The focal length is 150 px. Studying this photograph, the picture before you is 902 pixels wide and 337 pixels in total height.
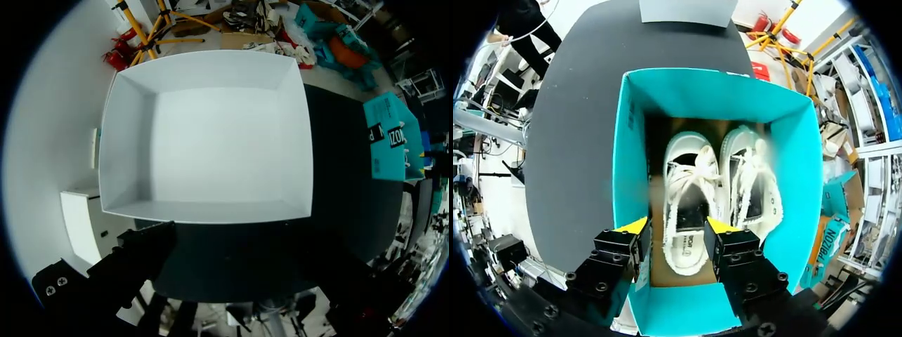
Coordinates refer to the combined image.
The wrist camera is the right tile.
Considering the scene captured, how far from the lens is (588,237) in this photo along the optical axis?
0.270 m

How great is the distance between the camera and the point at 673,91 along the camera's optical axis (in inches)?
7.27

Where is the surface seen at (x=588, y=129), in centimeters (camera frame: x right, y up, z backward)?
(-20.2, 8.5, -28.2)

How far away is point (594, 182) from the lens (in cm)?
27.8

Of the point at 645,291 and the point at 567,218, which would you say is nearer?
the point at 645,291

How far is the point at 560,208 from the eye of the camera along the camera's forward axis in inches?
10.56

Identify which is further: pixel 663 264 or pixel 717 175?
pixel 663 264

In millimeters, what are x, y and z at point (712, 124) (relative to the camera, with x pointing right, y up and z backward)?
(68, 86, -289)

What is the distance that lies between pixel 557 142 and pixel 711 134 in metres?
0.369

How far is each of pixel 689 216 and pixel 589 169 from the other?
0.230m

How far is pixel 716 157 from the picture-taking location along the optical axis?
28.7cm

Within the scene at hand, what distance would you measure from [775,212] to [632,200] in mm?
220

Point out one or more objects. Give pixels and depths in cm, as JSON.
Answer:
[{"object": "shoebox", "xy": [625, 161], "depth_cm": 15.6}]

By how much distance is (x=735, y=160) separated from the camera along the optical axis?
9.30 inches

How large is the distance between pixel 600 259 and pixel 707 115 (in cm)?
27.6

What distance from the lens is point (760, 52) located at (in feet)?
3.891

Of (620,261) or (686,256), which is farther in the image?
(686,256)

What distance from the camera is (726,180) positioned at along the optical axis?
0.253m
